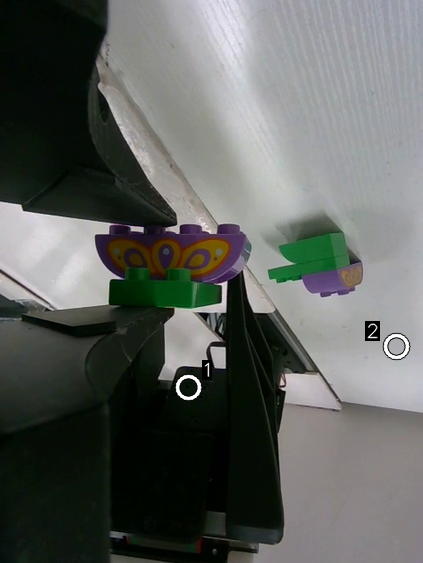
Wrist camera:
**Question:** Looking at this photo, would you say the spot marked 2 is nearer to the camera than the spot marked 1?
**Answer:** no

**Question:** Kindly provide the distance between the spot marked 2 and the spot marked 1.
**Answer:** 13.2 in

